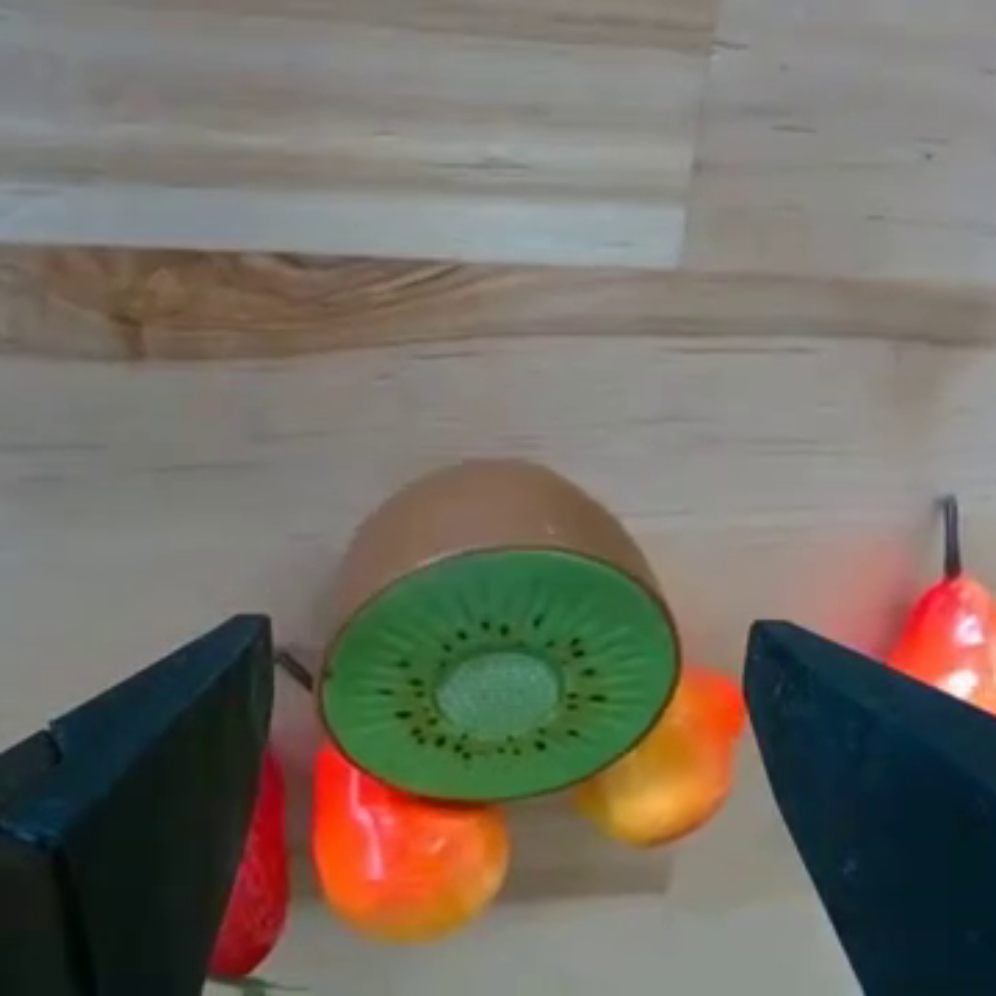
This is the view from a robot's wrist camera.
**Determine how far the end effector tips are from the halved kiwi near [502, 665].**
5 millimetres.

